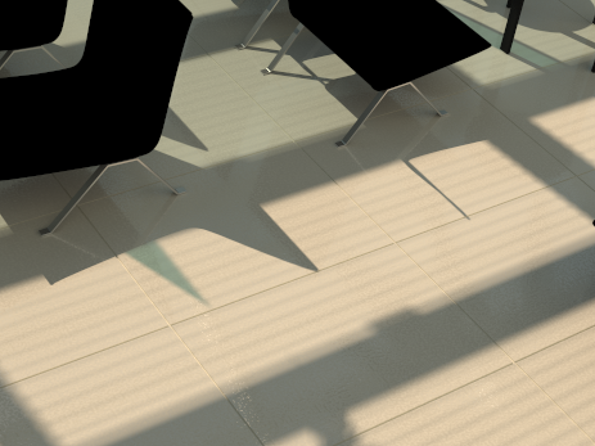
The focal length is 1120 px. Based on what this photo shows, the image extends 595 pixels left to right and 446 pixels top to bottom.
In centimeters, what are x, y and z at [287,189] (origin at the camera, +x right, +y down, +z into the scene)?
(-5, -15, 520)

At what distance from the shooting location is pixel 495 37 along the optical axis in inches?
255

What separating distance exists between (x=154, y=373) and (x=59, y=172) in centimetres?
127

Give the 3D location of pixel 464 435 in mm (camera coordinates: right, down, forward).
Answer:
(635, 804, 4177)

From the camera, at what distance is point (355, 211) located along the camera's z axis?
16.9 feet

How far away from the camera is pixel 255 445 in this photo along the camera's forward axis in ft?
13.2

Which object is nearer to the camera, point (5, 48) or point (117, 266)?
point (117, 266)

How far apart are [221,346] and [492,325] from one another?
1148mm

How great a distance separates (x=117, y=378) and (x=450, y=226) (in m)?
1.75

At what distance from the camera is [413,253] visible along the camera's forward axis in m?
4.96

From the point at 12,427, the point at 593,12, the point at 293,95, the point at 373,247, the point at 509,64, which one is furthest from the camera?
the point at 593,12

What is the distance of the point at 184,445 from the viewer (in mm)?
3998

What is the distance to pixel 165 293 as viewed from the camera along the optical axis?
4592mm

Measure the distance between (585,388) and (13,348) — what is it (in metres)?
2.25

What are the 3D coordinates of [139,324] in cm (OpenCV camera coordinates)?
(-62, 40, 444)

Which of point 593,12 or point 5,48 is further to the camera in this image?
point 593,12

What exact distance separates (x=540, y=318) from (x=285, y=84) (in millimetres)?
1927

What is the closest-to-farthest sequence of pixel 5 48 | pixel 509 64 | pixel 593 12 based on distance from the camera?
pixel 5 48 < pixel 509 64 < pixel 593 12

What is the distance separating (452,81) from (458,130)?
0.45 meters

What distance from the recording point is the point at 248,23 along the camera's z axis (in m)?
6.28

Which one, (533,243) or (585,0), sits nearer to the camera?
(533,243)

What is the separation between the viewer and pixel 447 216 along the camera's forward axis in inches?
204

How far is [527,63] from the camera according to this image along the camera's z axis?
6.31 metres
